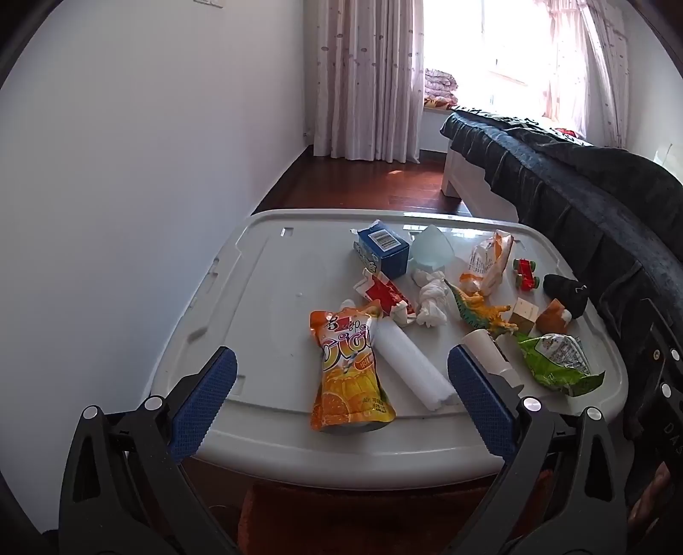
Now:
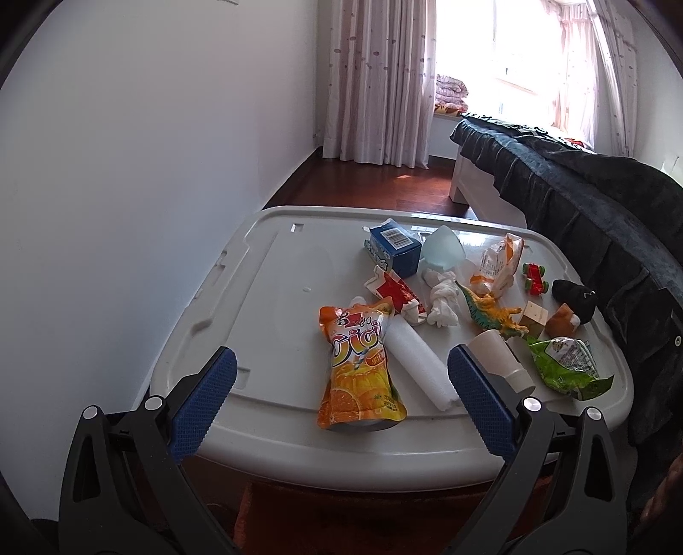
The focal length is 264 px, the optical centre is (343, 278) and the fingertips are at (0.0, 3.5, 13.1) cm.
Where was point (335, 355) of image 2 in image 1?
[325, 359]
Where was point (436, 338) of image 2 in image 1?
[425, 339]
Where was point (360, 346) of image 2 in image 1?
[349, 350]
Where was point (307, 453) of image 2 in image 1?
[302, 455]
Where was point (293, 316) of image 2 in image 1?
[285, 321]
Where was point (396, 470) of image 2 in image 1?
[390, 469]
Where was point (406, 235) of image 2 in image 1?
[394, 236]
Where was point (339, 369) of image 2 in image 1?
[329, 374]
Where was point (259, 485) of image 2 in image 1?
[261, 485]
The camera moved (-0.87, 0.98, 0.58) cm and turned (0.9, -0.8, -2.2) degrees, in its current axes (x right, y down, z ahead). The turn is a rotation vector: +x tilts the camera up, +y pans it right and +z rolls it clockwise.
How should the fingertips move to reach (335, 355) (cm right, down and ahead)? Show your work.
In image 1: (325, 359)
Lens distortion: small
With the camera's turn undone = (325, 359) rotated by (-0.9, 0.8, 2.2) degrees = (325, 363)
Shift in x = 325 - 335 = -10 px
Pixels from centre = 325 - 343 = -18 px
Depth = (focal length × move right - pixels from centre × move ahead) / shift = (264 × (-0.87) - (-18) × 0.58) / (-10) = (-229.68 - (-10.44)) / (-10) = -219.24 / (-10) = 21.9 cm
Right of the camera ≈ -0.8 cm
Down from the camera ≈ 6.6 cm
From the fingertips = (right, down, depth) - fingertips = (-0.8, 6.6, 21.9) - (0.0, 3.5, 13.1) = (-0.8, 3.1, 8.8) cm
Would the fingertips close on that exact spot? no
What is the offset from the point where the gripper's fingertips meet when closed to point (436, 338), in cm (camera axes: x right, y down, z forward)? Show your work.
In image 1: (425, 339)
Lens distortion: small
With the camera's turn undone = (425, 339) rotated by (-0.9, 0.8, 2.2) degrees = (427, 347)
Shift in x = 427 - 436 = -9 px, too small to triangulate
Depth by eye ≈ 28.3 cm
Right of the camera ≈ 10.6 cm
Down from the camera ≈ 7.0 cm
From the fingertips = (right, down, depth) - fingertips = (10.6, 7.0, 28.3) - (0.0, 3.5, 13.1) = (10.6, 3.5, 15.2) cm
Would the fingertips close on that exact spot? no
